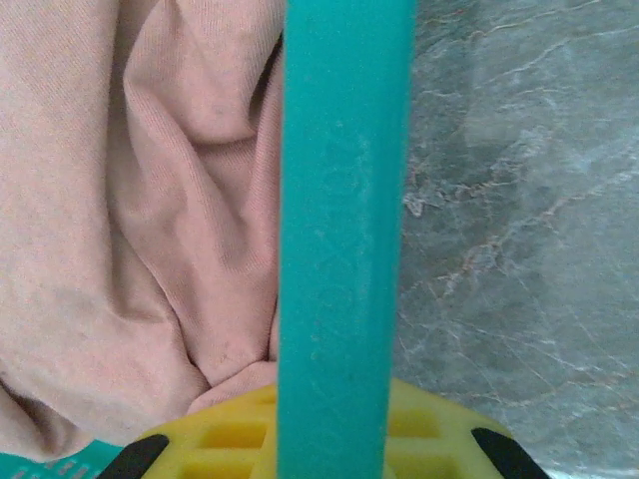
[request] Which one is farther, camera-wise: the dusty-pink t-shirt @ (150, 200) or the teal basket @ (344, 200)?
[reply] dusty-pink t-shirt
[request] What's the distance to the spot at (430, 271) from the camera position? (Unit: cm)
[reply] 15
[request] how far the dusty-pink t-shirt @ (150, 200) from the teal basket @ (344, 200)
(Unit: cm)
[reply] 11
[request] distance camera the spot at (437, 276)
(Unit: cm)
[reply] 15
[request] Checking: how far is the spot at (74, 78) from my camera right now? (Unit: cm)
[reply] 12
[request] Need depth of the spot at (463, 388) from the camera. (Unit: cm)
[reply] 15
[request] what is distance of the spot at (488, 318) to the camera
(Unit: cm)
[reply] 14
